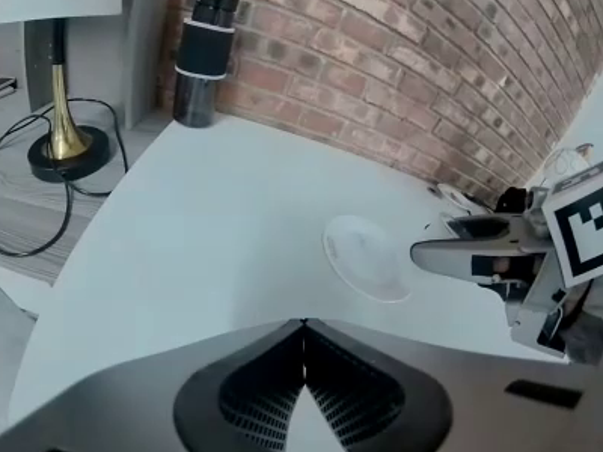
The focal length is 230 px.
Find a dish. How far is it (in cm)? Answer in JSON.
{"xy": [367, 259], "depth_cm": 30.4}
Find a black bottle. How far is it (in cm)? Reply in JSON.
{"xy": [199, 58], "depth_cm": 31.2}
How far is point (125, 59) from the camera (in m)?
0.277
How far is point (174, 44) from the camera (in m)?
0.376
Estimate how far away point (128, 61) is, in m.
0.280
